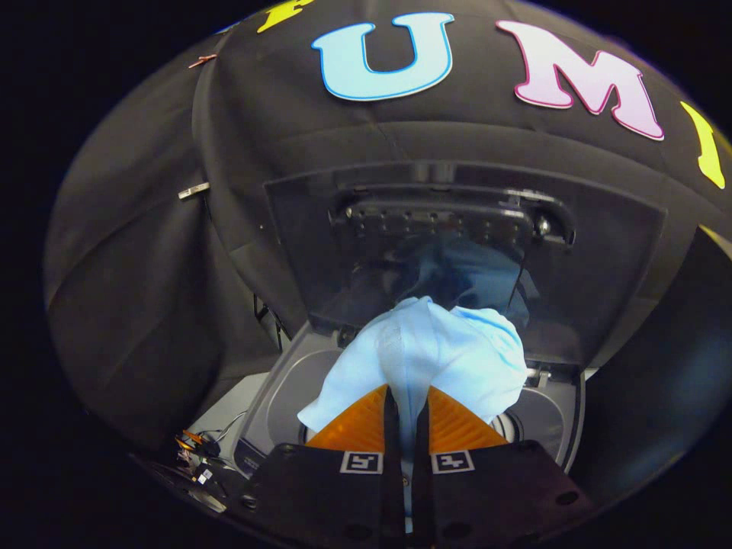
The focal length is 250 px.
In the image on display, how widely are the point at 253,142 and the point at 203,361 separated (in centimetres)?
102.3

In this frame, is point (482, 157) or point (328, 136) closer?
point (482, 157)

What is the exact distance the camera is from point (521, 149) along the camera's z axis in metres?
0.339

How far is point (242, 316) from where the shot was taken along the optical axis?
1.004 m

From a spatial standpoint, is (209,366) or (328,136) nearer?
(328,136)

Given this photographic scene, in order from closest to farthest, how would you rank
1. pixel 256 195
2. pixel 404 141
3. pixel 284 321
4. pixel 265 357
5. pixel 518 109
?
1. pixel 518 109
2. pixel 404 141
3. pixel 256 195
4. pixel 284 321
5. pixel 265 357

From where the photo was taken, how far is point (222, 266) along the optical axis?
0.837 metres

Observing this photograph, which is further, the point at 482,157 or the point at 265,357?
the point at 265,357

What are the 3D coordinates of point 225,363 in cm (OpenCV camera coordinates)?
(-72.8, 48.5, 103.5)

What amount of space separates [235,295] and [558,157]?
44.74 inches

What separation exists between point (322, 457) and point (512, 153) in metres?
0.522

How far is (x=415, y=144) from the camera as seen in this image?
1.397ft

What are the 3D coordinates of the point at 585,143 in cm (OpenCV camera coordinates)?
(38.4, -29.4, 25.8)

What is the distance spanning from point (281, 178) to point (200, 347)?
855 millimetres

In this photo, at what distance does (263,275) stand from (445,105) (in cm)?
85.1

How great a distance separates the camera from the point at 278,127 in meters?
0.503

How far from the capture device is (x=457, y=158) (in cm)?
40.9

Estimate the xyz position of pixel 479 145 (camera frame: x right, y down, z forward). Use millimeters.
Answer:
(198, -283, 372)

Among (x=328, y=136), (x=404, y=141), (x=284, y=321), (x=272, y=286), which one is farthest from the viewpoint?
(x=284, y=321)

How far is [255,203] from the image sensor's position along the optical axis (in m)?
0.695

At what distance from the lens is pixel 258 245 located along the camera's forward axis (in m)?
0.814

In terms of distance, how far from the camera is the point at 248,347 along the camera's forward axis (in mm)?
1103

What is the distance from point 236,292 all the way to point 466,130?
38.90 inches
